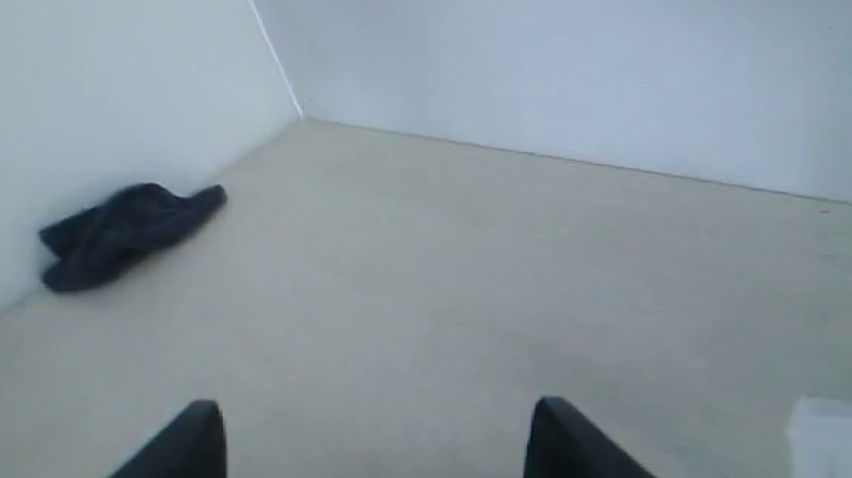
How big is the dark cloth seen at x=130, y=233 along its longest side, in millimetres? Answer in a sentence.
The length of the dark cloth seen at x=130, y=233 is about 213 millimetres.

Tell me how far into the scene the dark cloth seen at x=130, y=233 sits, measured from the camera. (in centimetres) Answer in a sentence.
The dark cloth seen at x=130, y=233 is at a depth of 76.6 centimetres.

